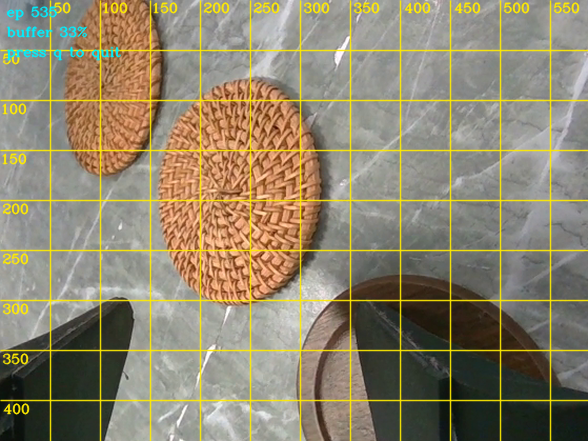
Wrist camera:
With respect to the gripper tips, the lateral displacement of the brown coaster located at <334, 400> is 1.3 inches to the right.
